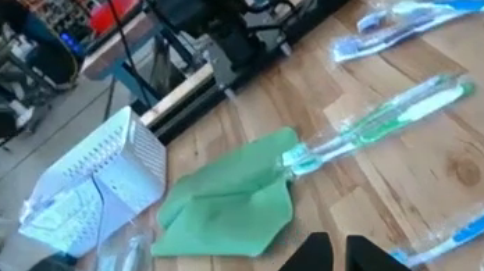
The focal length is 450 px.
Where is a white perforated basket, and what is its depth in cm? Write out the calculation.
Location: (118, 157)
Edge pixels: (36, 238), (157, 139)
Apparent size = sqrt((157 - 36)**2 + (238 - 139)**2) = 156 px
Real size ~ 20.6 cm
Distance from the camera = focal length * real size / apparent size = 450 * 20.6 / 156 = 59.4 cm
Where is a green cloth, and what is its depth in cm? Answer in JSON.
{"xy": [227, 209], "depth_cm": 46.6}
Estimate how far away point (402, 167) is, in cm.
38.3
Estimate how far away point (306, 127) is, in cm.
51.0
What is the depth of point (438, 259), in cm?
30.6
